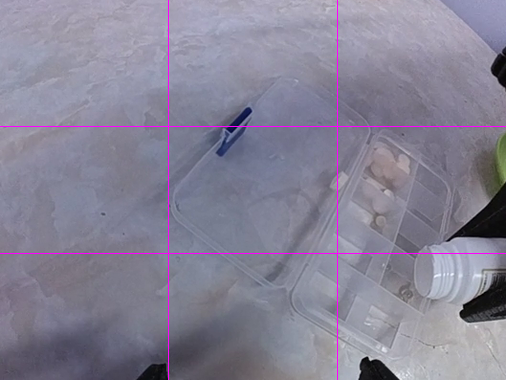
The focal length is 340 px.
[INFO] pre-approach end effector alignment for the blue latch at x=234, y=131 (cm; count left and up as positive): [+1.5, +4.7]
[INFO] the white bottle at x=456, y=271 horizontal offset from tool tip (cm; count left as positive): -8.5
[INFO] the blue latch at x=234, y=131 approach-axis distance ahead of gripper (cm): 11.9
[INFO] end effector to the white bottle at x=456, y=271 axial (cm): 4.3
